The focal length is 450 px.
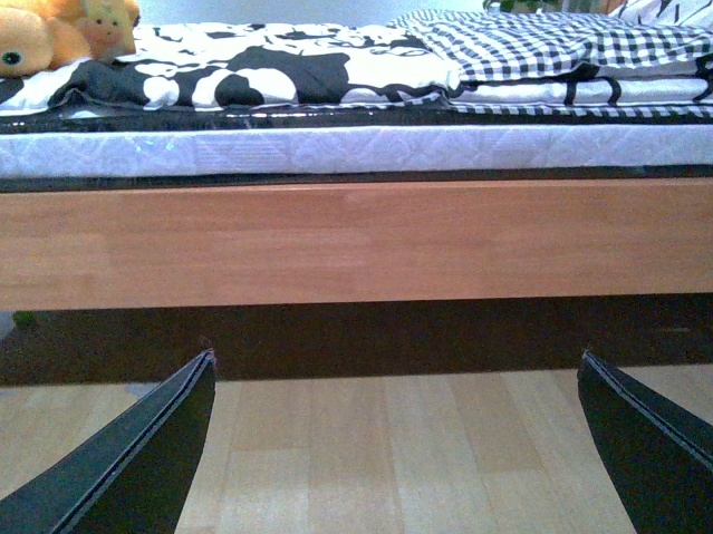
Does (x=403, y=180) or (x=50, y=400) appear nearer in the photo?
(x=403, y=180)

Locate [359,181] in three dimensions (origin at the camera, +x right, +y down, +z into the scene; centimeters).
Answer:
(0.4, -10.9, 56.4)

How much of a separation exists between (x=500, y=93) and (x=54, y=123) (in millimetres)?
559

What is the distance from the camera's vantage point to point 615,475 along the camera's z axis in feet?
0.287

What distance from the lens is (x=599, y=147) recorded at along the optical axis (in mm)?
570

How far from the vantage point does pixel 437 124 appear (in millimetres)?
565

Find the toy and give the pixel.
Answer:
(50, 32)

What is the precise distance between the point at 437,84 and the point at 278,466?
24.06 inches

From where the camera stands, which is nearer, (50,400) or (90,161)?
(90,161)

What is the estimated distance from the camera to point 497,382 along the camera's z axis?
84.1 centimetres

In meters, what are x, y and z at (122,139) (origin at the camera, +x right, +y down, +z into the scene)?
(-0.280, -0.152, 0.529)

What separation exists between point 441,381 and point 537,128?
1.612 ft

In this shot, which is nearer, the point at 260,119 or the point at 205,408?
the point at 205,408

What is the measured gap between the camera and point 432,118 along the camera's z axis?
56.2 centimetres

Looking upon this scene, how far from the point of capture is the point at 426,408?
0.794 metres

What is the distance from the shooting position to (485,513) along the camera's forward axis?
627 mm

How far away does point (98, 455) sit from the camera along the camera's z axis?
0.223ft

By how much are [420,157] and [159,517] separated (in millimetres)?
533
